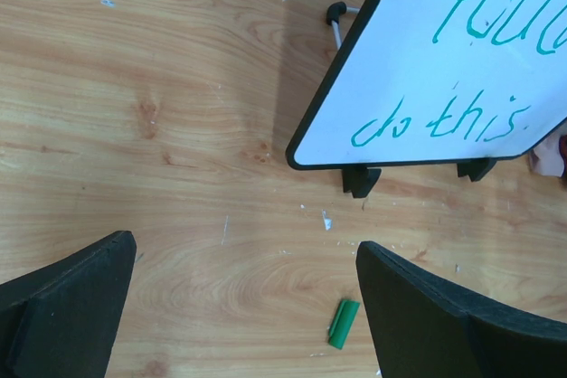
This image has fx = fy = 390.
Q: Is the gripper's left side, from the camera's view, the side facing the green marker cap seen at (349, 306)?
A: no
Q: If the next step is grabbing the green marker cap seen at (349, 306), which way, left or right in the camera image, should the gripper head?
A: right
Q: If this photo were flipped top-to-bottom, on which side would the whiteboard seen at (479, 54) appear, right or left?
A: right
